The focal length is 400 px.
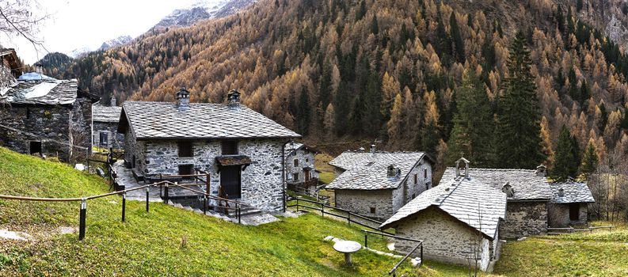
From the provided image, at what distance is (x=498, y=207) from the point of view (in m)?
24.2

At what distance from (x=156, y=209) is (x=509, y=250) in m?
21.9

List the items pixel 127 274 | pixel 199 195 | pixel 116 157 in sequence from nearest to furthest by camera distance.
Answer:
pixel 127 274 < pixel 199 195 < pixel 116 157

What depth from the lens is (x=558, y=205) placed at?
125 feet

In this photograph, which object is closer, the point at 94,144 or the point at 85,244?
the point at 85,244

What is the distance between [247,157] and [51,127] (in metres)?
10.9

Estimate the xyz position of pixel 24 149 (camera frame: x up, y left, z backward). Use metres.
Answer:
(-0.58, 15.75, -22.06)

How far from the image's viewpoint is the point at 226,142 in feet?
77.0

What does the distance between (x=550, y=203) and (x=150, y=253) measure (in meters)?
38.3

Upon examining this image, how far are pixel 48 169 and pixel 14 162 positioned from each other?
1.24 m

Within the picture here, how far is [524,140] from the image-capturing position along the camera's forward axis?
49344 millimetres

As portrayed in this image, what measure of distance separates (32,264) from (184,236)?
5.29m

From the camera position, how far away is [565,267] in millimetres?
20469

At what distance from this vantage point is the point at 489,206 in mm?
23344

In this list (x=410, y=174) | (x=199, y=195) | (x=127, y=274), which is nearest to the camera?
(x=127, y=274)

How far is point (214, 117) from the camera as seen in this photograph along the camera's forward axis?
997 inches

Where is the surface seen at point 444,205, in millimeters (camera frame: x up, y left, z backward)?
(-3383, -6606, -20469)

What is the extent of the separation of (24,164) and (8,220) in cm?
841

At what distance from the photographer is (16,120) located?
864 inches

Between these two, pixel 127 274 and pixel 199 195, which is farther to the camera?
pixel 199 195

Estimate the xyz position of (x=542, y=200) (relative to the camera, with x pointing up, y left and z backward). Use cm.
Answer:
(-497, -1822, -3234)

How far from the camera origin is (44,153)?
73.6 feet

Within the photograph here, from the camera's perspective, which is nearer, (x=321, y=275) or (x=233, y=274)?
(x=233, y=274)
